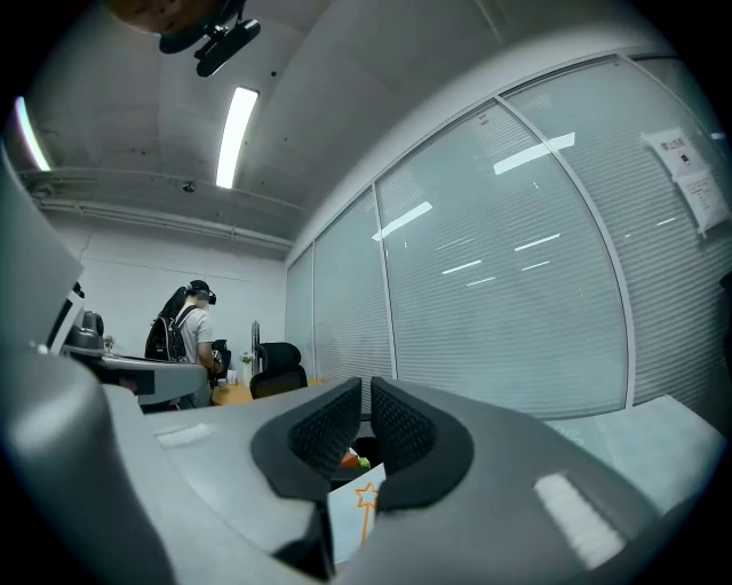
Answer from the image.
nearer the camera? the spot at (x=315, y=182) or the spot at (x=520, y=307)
The spot at (x=520, y=307).
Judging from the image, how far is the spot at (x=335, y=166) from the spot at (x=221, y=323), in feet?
About 9.3 feet.
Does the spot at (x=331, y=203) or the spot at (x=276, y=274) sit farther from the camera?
The spot at (x=276, y=274).
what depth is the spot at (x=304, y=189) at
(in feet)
About 8.9 feet.
